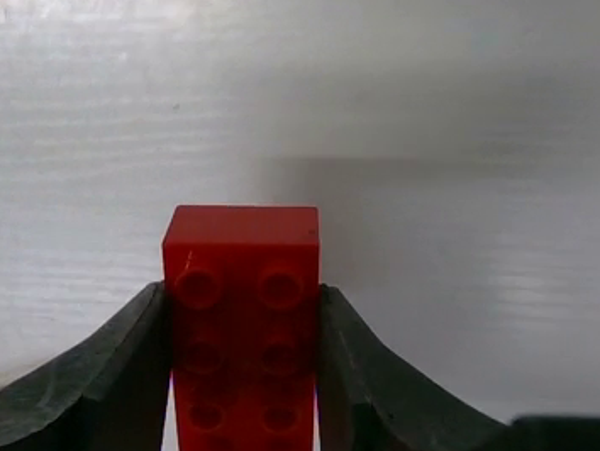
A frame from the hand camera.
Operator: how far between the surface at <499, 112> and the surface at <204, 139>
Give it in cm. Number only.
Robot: 8.0
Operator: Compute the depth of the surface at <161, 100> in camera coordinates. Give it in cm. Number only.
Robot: 17.9
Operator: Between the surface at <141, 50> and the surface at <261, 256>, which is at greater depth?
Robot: surface at <141, 50>
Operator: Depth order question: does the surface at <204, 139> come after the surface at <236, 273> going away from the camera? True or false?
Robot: True.
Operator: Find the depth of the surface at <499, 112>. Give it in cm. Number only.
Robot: 17.9
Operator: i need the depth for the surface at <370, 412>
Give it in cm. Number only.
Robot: 7.9
